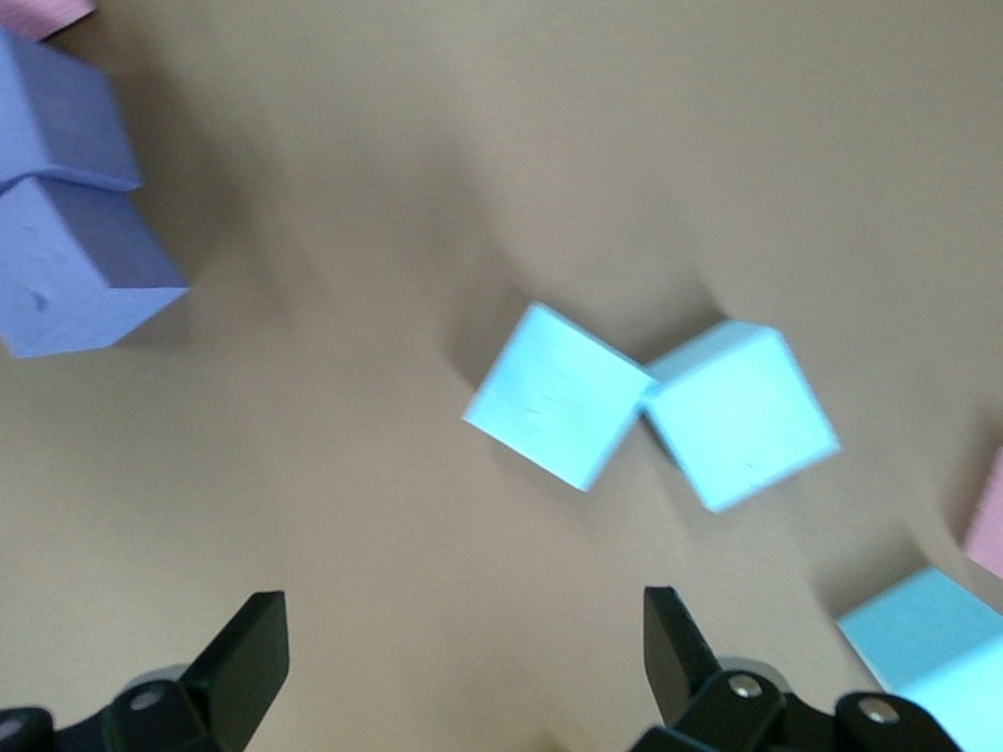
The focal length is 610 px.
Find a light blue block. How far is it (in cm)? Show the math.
Location: (732, 408)
Endpoints: (668, 446), (801, 375)
Size in the image = √((801 - 668)² + (446 - 375)²) = 151 px
Real size ≈ 6.2 cm
Depth = focal length · real size / size in the image = 610 · 6.2 / 151 = 25.0 cm
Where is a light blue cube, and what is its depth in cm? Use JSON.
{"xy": [928, 638], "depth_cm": 28.4}
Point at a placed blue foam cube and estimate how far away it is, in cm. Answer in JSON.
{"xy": [60, 126], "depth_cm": 27.2}
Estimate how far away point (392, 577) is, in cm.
34.2
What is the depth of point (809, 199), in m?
0.297
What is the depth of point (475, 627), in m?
0.343
